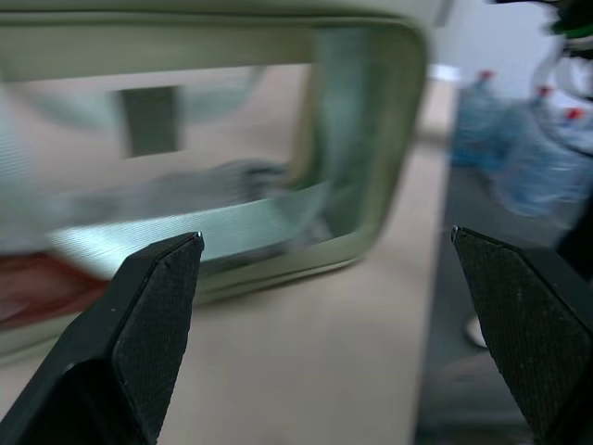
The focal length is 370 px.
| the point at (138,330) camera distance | 6 centimeters |
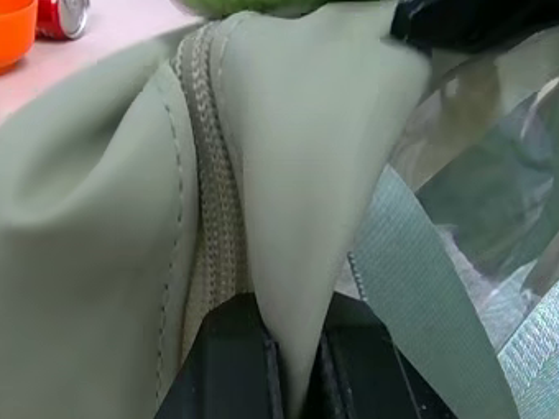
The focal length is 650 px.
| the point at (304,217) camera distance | 8 centimeters |
